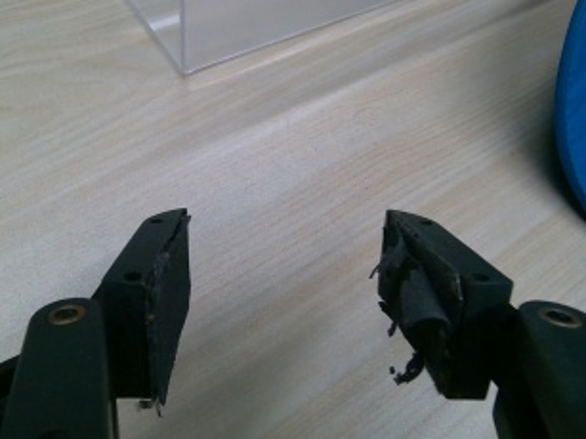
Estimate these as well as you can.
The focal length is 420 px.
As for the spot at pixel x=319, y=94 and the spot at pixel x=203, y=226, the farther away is the spot at pixel x=319, y=94.
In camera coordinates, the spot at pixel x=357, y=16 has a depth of 7.9 inches.
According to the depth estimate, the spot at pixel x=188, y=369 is 4.5 inches from the camera.
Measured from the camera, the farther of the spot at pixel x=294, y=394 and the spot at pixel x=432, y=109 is the spot at pixel x=432, y=109.
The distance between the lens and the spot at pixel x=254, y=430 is 4.4 inches.
